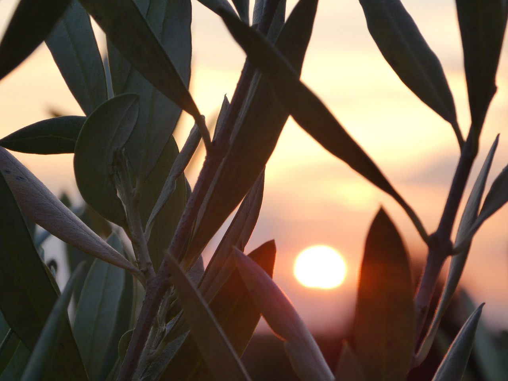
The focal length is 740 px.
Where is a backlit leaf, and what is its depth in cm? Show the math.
Location: (104, 155)
Opposite edges: (97, 210), (112, 98)
Span in pixels = √((112 - 97)² + (210 - 98)²) = 113 px
True span ≈ 2.6 cm
Distance = focal length · true span / span in pixels = 740 · 2.6 / 113 = 17.0 cm
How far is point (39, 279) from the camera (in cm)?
16.3
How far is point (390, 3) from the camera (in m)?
0.17
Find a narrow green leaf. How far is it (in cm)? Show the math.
Location: (310, 110)
Opposite edges: (222, 12), (428, 236)
Span in pixels = √((428 - 222)² + (236 - 12)²) = 304 px
True span ≈ 5.8 cm
Distance = focal length · true span / span in pixels = 740 · 5.8 / 304 = 14.1 cm
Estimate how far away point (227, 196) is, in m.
0.17
